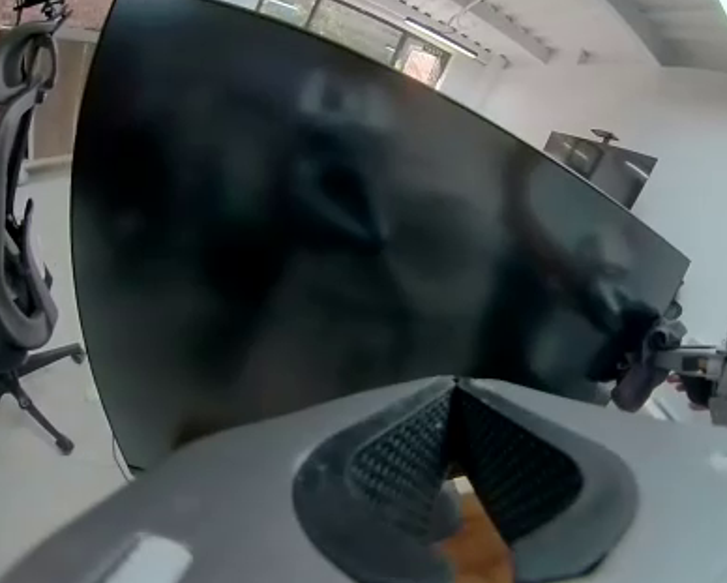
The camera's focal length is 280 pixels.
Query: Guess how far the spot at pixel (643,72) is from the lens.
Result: 121.1 centimetres
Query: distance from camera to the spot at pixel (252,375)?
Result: 17.3 centimetres
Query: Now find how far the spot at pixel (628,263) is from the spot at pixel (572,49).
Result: 387.5 centimetres
